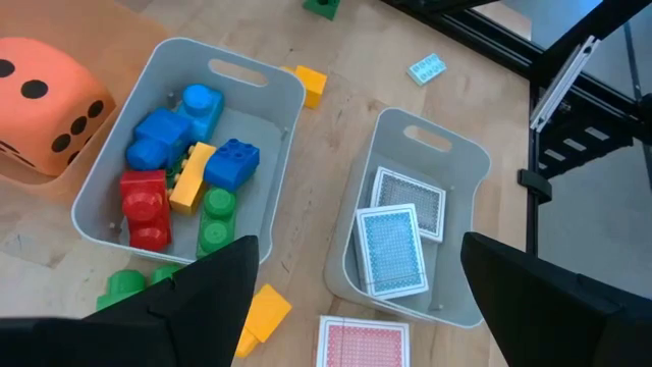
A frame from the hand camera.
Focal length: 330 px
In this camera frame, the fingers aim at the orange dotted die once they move up.
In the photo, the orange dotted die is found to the left of the gripper.
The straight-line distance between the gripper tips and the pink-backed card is 0.230 m.
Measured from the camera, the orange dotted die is 0.240 m away.
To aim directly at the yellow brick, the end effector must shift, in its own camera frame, down.
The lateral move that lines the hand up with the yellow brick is 0.062 m left.
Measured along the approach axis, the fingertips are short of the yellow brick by 0.127 m.
